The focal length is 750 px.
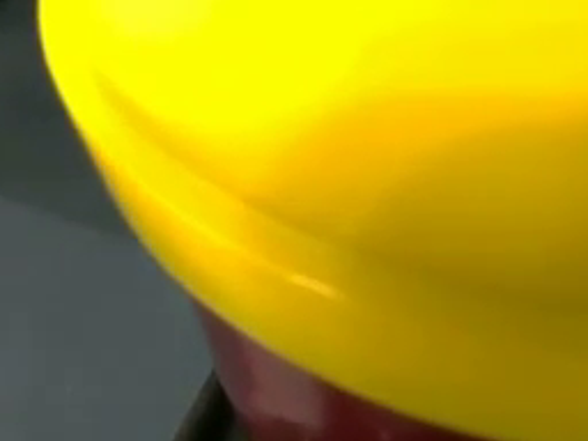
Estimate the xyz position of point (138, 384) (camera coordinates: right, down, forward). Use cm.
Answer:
(-5.2, 5.7, 26.2)

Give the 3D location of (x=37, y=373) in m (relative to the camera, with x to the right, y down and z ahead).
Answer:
(-0.086, 0.053, 0.267)

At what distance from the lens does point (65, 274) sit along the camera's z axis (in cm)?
29.7

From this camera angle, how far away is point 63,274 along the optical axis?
0.297m

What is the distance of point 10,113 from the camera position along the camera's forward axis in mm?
361

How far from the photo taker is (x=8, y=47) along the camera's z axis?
0.396 metres

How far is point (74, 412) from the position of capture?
0.256m

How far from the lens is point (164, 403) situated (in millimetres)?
257

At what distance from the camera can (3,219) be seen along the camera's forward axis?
317 mm

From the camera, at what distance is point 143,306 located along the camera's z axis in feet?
0.935
